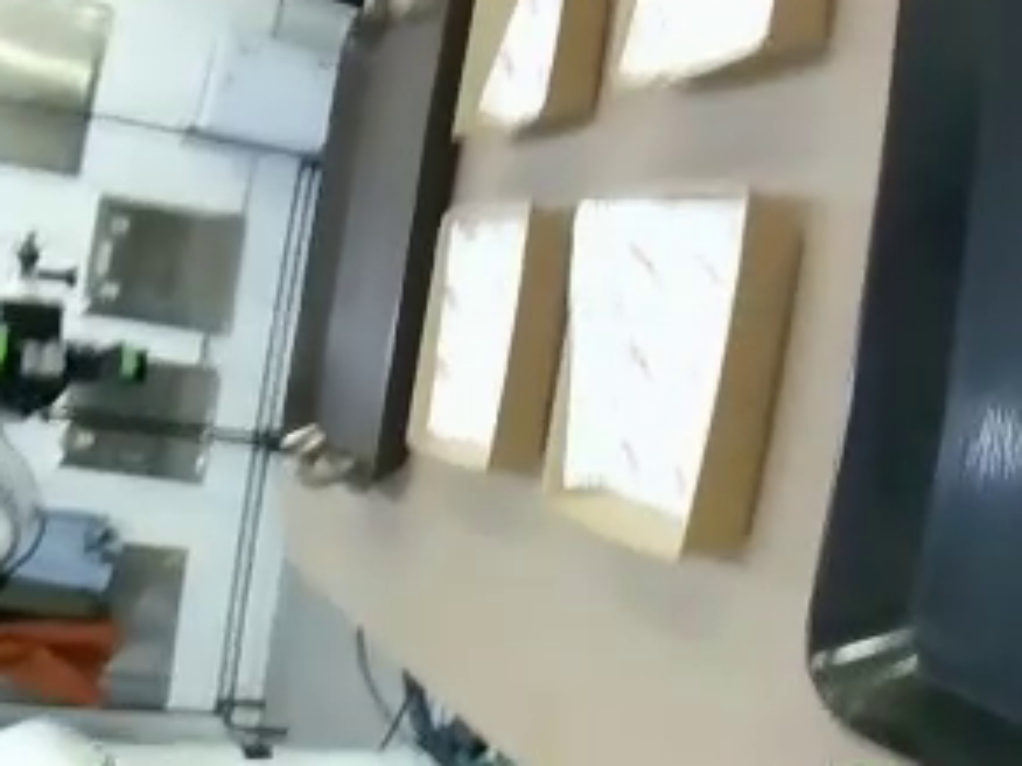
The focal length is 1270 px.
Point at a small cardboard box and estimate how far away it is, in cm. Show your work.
Position in the image: (498, 274)
Opposite edges: (473, 465), (514, 203)
Size in pixels = √((514 - 473)² + (465 - 203)²) = 265 px
Real size ≈ 14.4 cm
Distance from the camera = focal length · real size / size in pixels = 1270 · 14.4 / 265 = 69.0 cm
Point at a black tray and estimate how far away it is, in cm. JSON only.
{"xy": [390, 267], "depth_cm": 91.0}
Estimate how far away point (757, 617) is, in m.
0.46
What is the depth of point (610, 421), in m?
0.55
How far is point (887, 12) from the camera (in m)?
0.42
